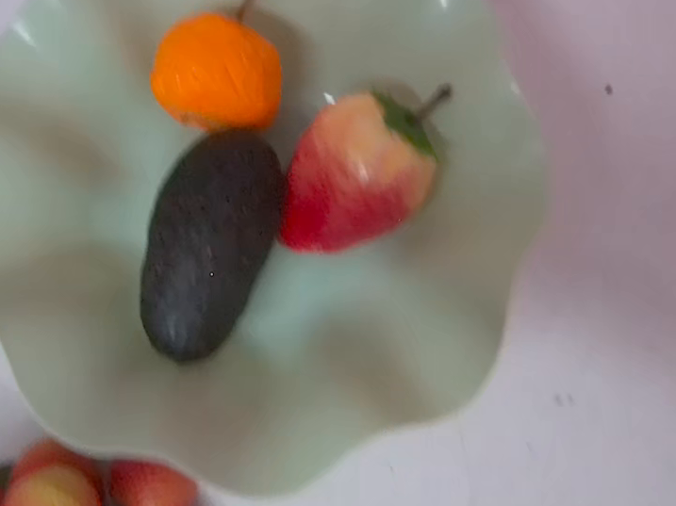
<question>If a sideways scanning beam hits the rough dark avocado at 215,223 after the strawberry-like fruit at 366,160, is it travelling toward the left or right?
Options: left | right</question>
<answer>left</answer>
<question>To wedge a folded napkin into the gap between the strawberry-like fruit at 366,160 and the rough dark avocado at 215,223, which side of the rough dark avocado at 215,223 should it go against, from the camera's view: right or left?
Options: left | right</question>
<answer>right</answer>
<question>Compared with the strawberry-like fruit at 366,160, is the pale green fruit bowl at 366,341 the object that calls for a narrower grip from the robot hand?
Options: no | yes</question>
<answer>no</answer>
